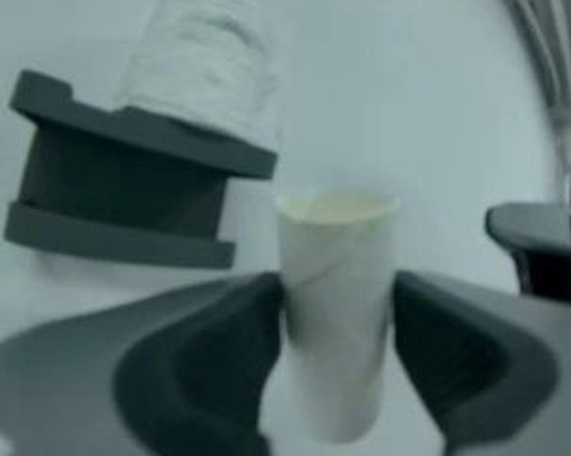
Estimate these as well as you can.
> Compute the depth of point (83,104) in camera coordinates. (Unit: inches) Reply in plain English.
Close to 4.9 inches.
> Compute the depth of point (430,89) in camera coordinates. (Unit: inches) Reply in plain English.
Maybe 19.1 inches.
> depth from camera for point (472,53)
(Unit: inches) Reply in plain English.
Maybe 25.1 inches.
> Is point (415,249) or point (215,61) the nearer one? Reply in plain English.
Closer: point (215,61)
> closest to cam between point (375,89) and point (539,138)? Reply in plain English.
Closer: point (375,89)
